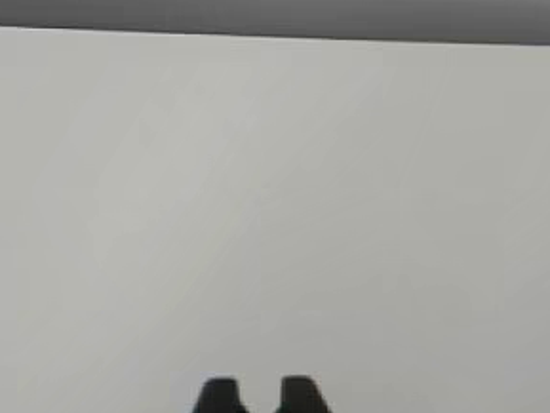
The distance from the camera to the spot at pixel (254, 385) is 12 inches.
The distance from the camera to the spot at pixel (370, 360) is 12 inches.
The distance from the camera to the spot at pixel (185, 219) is 14 inches.
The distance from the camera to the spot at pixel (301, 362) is 12 inches.
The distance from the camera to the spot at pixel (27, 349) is 14 inches.
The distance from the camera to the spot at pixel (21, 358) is 14 inches.
